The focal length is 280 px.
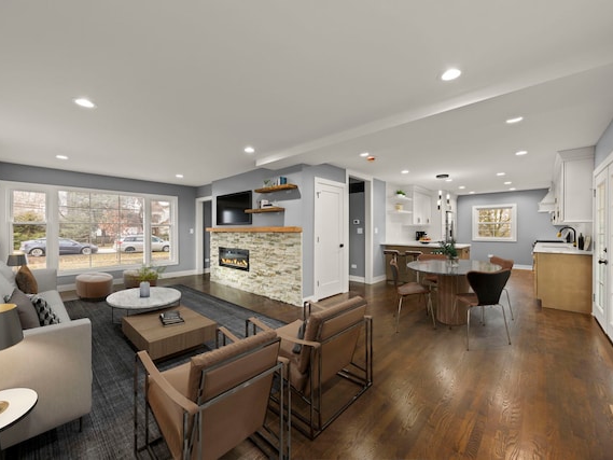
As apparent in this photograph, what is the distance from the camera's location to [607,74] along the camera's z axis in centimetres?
199

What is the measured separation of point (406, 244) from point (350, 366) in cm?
442

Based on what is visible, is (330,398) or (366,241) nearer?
(330,398)

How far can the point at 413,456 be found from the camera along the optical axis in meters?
1.60

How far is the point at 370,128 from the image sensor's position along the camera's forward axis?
10.4 feet

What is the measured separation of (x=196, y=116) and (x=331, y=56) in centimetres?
172

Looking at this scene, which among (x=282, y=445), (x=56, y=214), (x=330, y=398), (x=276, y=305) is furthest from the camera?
(x=56, y=214)

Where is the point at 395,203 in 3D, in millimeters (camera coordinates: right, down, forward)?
(2371, -716, 7488)

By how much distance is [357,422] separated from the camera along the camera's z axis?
1.87 m

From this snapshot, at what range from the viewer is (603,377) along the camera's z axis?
241 cm

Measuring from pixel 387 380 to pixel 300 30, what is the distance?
267 cm

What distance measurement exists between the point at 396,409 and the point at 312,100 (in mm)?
2650

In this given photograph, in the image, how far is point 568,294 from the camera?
13.9 ft

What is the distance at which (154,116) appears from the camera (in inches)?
119

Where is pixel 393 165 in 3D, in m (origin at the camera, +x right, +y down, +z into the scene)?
(1.65, -1.22, 5.33)

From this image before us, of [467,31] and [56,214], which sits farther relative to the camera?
[56,214]

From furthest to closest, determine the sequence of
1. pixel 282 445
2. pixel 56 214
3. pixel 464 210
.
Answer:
1. pixel 464 210
2. pixel 56 214
3. pixel 282 445

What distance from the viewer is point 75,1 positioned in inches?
58.8

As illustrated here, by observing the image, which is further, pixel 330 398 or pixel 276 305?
pixel 276 305

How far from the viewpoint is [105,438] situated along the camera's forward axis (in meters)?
1.74

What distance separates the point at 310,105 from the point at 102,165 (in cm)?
465

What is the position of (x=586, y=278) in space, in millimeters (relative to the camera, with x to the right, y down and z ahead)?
(4060, 703, 4104)

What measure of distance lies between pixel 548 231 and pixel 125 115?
1073 cm
